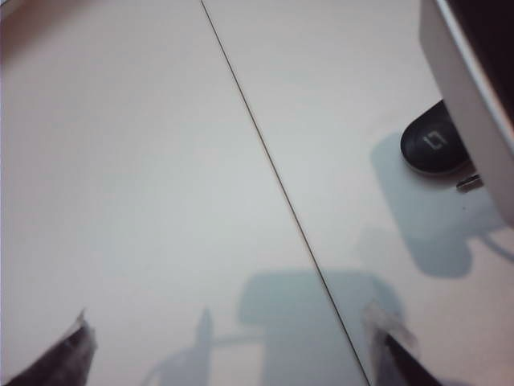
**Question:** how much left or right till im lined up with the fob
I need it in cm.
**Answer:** It comes to 9.6 cm to the right.

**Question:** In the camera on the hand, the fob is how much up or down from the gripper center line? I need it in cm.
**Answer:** That's 1.0 cm up, gripper frame.

